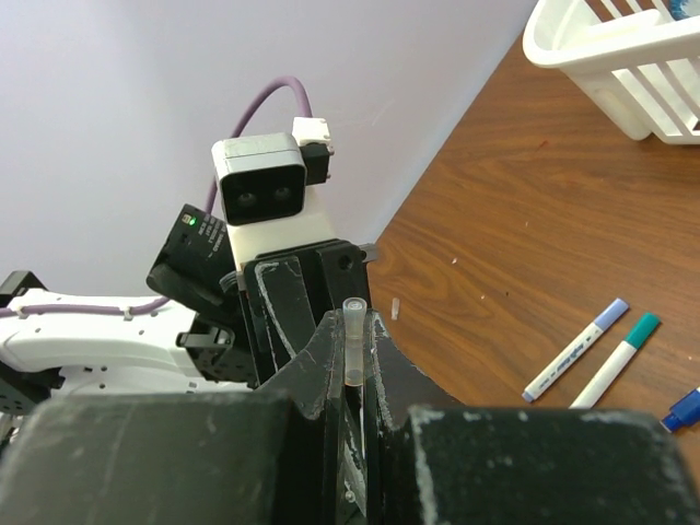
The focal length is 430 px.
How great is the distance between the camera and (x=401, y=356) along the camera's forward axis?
102 mm

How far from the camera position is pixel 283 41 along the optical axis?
660 millimetres

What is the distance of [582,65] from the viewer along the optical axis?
1.144 ft

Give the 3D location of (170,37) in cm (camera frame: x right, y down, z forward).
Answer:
(-26.8, -32.9, 60.5)

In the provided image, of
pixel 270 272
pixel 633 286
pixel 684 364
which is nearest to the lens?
pixel 270 272

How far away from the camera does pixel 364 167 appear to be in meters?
0.768

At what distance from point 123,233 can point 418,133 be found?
52.6cm

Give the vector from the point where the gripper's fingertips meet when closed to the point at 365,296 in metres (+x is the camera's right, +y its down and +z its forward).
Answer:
(0.005, -0.004, 0.075)

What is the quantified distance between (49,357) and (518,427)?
44.3cm

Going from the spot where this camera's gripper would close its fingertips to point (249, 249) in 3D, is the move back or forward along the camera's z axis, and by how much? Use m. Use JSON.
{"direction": "forward", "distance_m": 0.080}

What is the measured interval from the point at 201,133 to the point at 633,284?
605 millimetres

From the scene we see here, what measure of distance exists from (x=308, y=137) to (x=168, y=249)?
0.393 ft

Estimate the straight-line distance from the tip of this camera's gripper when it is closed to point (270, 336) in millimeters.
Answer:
83

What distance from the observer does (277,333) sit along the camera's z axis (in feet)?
0.710

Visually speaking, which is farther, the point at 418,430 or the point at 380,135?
the point at 380,135

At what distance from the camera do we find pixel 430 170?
2.502 feet

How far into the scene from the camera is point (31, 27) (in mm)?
546

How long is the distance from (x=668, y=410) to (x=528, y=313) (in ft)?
0.518

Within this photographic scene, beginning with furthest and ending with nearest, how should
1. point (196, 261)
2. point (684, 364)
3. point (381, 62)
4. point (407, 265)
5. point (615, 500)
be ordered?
point (381, 62) → point (407, 265) → point (684, 364) → point (196, 261) → point (615, 500)

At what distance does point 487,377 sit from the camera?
0.450 meters

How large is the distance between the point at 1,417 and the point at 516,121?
0.727m

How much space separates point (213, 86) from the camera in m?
0.646

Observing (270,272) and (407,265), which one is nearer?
(270,272)

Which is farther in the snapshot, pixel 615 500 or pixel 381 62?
pixel 381 62

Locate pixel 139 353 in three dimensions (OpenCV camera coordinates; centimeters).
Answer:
(-18.4, 7.1, 35.8)

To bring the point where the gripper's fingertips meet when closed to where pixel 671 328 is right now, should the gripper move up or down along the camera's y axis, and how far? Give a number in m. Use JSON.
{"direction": "down", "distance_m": 0.029}

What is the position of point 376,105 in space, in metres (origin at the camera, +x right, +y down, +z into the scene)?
(0.031, -0.283, 0.741)
